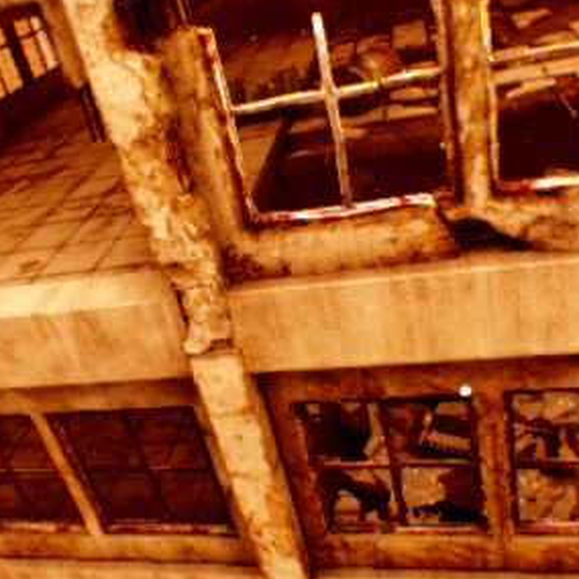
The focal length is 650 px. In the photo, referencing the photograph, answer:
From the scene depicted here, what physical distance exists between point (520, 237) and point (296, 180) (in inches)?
135

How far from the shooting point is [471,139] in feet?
12.1

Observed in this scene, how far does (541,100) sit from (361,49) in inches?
150

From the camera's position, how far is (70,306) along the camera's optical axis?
15.1ft

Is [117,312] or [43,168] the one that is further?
[43,168]

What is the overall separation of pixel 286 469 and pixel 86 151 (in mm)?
5173

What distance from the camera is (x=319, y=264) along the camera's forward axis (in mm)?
4253

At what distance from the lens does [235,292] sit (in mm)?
4318

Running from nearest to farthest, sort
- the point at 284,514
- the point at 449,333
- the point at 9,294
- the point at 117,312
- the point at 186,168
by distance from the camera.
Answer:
the point at 186,168 → the point at 449,333 → the point at 117,312 → the point at 9,294 → the point at 284,514

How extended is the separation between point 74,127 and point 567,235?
7.90m

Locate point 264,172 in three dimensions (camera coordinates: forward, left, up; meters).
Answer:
(6.51, 0.28, 1.19)

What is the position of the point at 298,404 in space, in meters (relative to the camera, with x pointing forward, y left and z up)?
(5.00, -0.05, -0.87)

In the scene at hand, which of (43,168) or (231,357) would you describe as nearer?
(231,357)

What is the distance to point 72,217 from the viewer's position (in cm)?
637

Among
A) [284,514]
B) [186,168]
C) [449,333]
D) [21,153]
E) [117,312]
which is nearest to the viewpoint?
[186,168]

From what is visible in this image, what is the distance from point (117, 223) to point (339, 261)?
8.69ft

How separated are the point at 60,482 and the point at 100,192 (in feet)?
11.3

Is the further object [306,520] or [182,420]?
[182,420]

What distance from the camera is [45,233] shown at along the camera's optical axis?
20.2 ft

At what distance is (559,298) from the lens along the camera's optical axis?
4006mm

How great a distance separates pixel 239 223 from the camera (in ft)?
13.6

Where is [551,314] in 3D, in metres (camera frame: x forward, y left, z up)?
(4.07, -1.56, -0.15)

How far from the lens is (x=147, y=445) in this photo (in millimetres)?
7811
